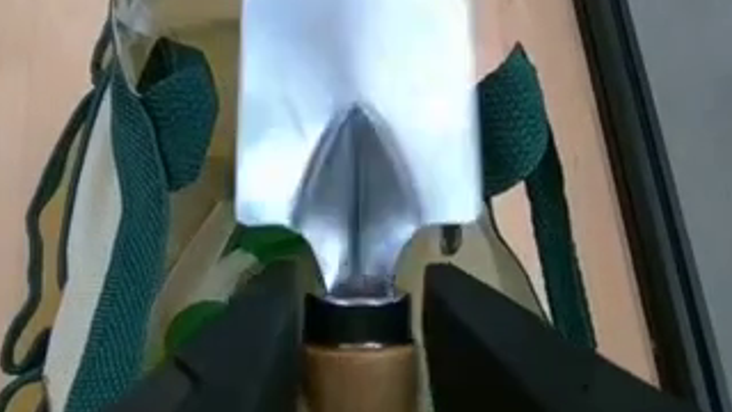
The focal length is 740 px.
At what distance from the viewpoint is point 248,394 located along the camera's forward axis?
0.222 feet

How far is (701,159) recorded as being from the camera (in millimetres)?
1649

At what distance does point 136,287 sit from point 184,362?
9.2 cm

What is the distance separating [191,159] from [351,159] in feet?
0.26

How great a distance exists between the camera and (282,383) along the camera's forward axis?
8.3 centimetres

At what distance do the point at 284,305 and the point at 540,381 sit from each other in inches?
1.23

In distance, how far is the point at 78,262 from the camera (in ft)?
0.57

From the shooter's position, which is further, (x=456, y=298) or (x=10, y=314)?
(x=10, y=314)

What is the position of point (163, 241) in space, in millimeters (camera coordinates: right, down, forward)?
(-45, 8, 161)

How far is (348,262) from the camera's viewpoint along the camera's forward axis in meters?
0.10

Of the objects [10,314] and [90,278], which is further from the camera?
[10,314]

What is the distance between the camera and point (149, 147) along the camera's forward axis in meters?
0.17

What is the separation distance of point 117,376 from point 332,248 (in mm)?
75

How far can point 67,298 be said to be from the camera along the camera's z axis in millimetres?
171

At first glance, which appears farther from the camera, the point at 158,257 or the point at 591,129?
the point at 591,129

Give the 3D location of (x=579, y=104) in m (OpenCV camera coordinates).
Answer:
(0.114, -0.055, 0.408)

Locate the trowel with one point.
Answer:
(353, 62)

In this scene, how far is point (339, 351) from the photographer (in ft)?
0.32
